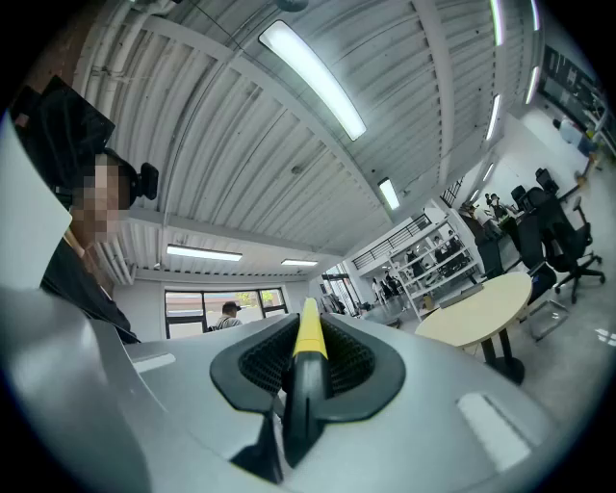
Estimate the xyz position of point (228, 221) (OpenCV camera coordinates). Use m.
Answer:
(-1.267, -0.351, 2.117)

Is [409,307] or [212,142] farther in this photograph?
[409,307]

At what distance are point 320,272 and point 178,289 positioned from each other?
4.551 metres

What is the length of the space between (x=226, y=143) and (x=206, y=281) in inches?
128.50

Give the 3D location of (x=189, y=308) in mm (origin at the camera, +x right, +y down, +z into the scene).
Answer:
(-2950, 1590, 2821)

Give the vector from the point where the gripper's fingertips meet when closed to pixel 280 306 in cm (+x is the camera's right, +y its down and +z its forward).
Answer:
(-95.5, 207.3, 457.2)

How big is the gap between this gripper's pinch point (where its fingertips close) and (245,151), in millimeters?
1756

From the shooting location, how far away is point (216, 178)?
1.458 meters

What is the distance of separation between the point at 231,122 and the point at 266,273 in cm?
406.3

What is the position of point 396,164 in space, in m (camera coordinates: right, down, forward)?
(1.591, -1.462, 2.235)

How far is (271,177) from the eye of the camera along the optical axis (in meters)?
1.762

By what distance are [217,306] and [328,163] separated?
13.616 ft

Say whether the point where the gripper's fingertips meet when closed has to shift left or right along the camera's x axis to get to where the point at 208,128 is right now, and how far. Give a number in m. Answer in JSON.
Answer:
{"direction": "left", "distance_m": 0.932}

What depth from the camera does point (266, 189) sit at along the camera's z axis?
6.174 ft

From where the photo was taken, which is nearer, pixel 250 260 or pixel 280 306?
pixel 250 260

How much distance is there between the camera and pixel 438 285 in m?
2.713

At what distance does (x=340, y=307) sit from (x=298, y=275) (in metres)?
2.216

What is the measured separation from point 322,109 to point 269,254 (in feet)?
9.974

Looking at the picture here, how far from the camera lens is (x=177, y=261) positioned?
7.809ft

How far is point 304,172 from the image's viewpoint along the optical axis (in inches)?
73.24

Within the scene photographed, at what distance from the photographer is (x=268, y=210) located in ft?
7.319

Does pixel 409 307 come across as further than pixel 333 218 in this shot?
Yes

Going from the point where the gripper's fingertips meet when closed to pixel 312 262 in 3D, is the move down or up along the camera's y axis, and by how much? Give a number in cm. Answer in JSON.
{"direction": "down", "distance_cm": 43.7}

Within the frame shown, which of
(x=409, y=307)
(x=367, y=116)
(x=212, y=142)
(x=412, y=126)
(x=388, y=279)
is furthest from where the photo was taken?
(x=388, y=279)

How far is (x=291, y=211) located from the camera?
2454 millimetres

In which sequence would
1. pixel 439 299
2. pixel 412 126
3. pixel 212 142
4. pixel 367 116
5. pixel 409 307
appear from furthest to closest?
pixel 409 307, pixel 439 299, pixel 412 126, pixel 367 116, pixel 212 142

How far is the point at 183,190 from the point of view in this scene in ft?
4.490
